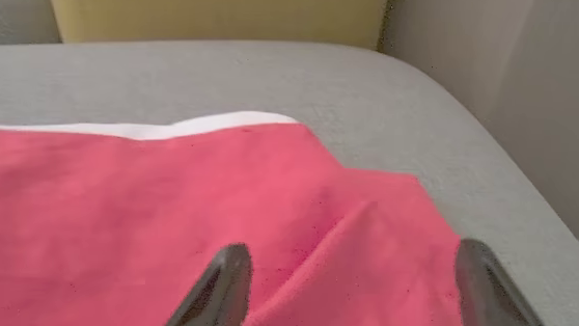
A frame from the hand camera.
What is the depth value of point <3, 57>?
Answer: ~35 centimeters
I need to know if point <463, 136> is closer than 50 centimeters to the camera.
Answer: yep
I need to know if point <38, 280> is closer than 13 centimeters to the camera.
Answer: nope
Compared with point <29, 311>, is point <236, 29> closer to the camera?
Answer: nope
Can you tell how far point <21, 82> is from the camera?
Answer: ~32 centimeters
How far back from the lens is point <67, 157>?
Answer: ~26 centimeters
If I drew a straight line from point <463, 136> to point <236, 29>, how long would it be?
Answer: ~23 centimeters
